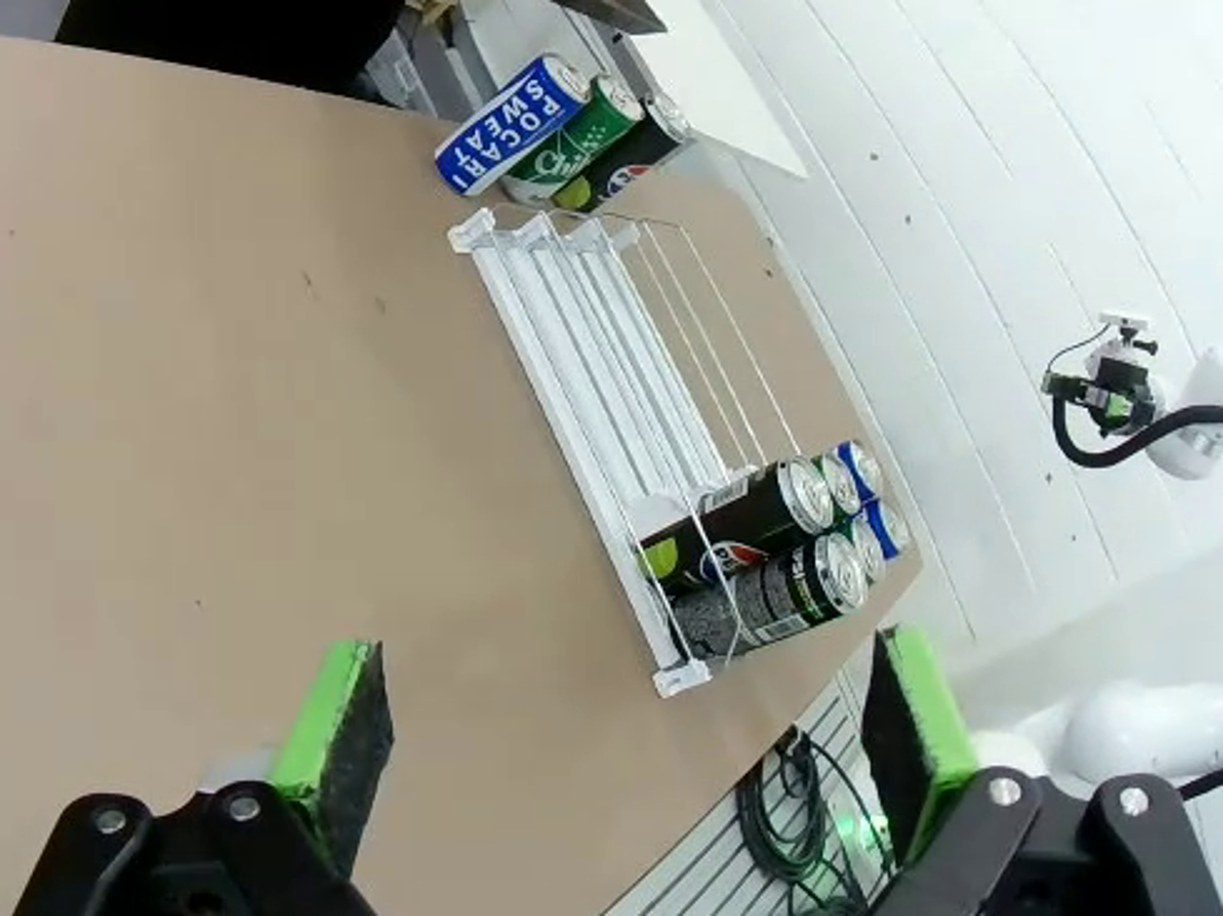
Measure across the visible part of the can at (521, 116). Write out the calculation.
True span ~ 13.8 cm
Endpoints: (447, 183), (574, 69)
Span in the image = sqrt((574 - 447)**2 + (183 - 69)**2) = 171 px
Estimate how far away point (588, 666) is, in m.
0.58
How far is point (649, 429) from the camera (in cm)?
75.3
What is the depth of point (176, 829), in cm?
9.8
